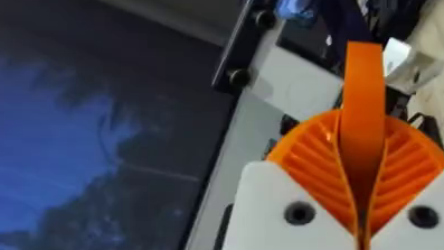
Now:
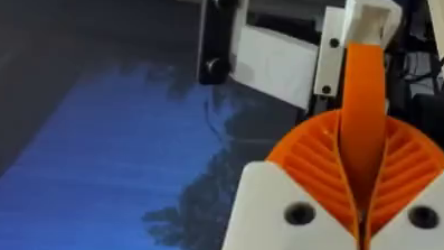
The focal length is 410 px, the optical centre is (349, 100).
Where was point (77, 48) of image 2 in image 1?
out of view
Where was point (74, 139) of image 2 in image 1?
out of view
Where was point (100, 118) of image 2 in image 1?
out of view
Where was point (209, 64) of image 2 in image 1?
[231, 74]
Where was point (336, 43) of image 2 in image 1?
hidden
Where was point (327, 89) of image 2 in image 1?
hidden
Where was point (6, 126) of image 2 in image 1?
out of view
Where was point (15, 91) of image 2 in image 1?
out of view
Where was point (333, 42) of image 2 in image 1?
hidden
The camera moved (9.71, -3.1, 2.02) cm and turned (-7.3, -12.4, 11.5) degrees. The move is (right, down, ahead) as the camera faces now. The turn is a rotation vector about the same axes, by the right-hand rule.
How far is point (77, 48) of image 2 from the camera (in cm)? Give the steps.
Same point in image 1: out of view, so can't triangulate
Depth by eye ~ 318.0 cm
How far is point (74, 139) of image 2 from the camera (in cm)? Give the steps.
Same point in image 1: out of view, so can't triangulate
Depth by eye ~ 271.2 cm
